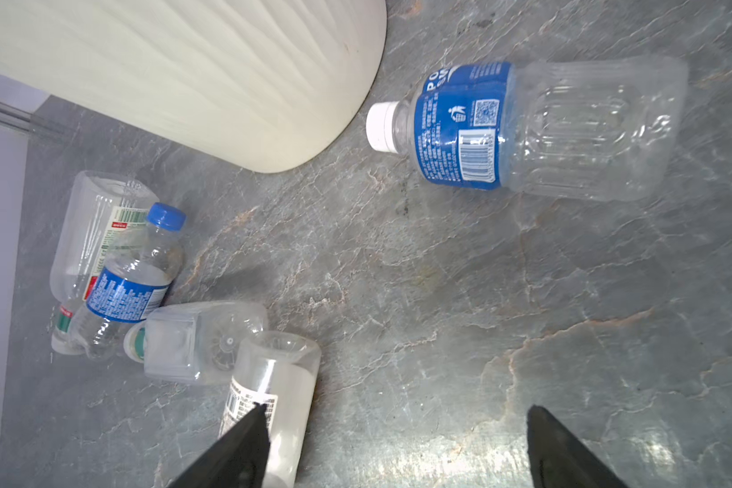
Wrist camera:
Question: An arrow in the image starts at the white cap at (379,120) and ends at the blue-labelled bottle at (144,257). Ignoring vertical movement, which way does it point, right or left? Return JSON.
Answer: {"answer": "left"}

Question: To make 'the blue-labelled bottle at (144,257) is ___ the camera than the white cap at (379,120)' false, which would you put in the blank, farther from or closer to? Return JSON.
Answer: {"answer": "closer to"}

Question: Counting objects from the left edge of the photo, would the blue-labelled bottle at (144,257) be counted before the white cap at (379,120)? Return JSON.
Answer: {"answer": "yes"}

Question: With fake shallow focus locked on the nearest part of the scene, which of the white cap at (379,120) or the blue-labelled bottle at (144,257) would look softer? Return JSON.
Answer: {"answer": "the blue-labelled bottle"}

